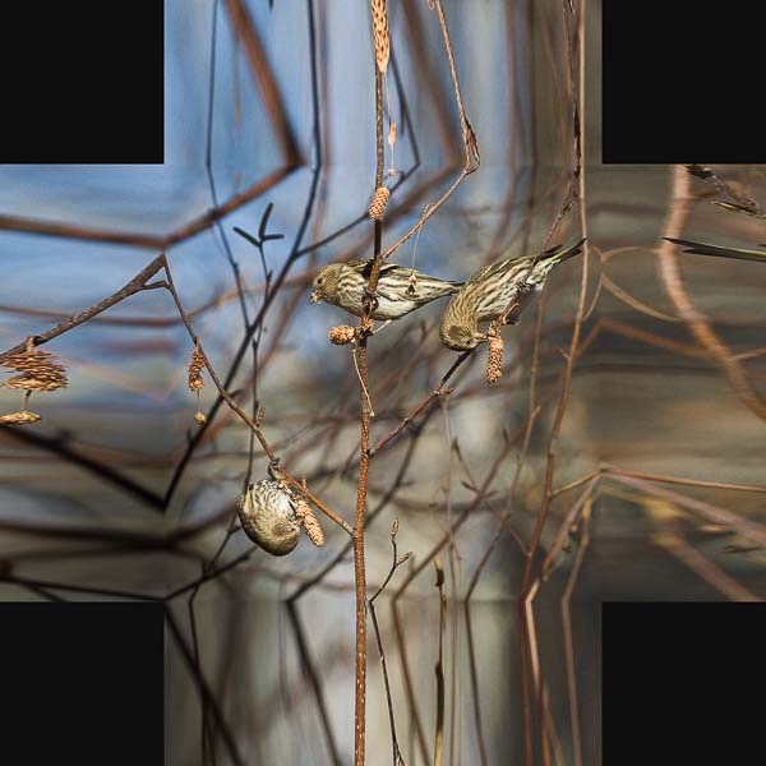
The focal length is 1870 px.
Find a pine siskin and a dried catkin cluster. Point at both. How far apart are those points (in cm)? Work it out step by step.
Pine siskin: at (387, 292), depth ≈ 156.5 cm
Dried catkin cluster: at (494, 358), depth ≈ 150.0 cm
Difference across the image ≈ 10.2 cm
Depth difference = 156.5 - 150.0 = 6.5 cm
Straight-line distance = √(difference across the image² + depth difference²) = √(10.2² + 6.5²) = 12.1 cm
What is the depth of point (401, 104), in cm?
169.5
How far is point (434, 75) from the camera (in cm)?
169.7
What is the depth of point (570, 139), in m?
1.732
